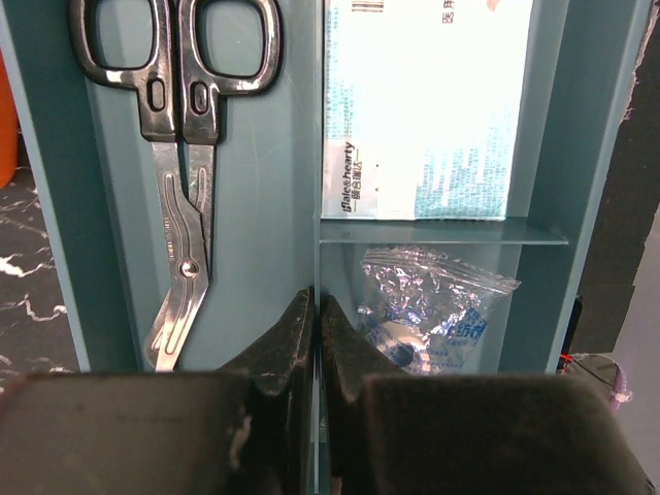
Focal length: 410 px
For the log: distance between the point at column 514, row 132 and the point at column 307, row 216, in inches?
2.7
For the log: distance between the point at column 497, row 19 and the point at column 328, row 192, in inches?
2.6
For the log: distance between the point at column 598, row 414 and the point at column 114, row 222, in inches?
5.5
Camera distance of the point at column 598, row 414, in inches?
1.3
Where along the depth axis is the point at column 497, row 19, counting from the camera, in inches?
4.3
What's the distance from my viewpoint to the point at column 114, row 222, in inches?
5.3
